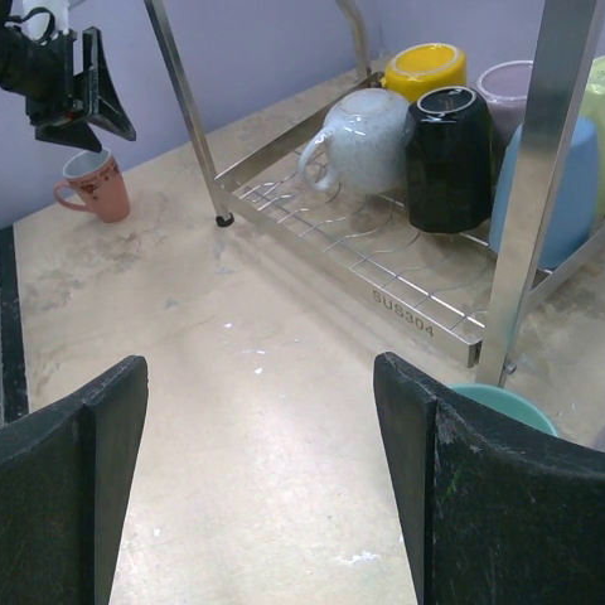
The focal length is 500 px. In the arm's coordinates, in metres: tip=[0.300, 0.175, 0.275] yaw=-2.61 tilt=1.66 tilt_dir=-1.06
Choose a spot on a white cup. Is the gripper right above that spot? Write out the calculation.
White cup: pixel (362, 132)
Where the gripper would land: (357, 592)
Gap right in the image ~ 0.067 m
Gap up in the image ~ 0.367 m
Image right, in the arm's axes = (cos(yaw), sin(yaw)) = (cos(-2.61), sin(-2.61)) = (-0.862, -0.507)
Image up, in the arm's axes = (-sin(yaw), cos(yaw)) = (0.507, -0.862)
Move = gap right * image right + gap up * image up = 0.067 * (-0.862, -0.507) + 0.367 * (0.507, -0.862) = (0.128, -0.350) m
Goal = tip + move = (0.300, 0.175) + (0.128, -0.350) = (0.428, -0.175) m
Distance to move = sqrt(0.128**2 + (-0.350)**2) = 0.373 m
Lined up (within 0.02 m)? 0.373 >= 0.02, so no
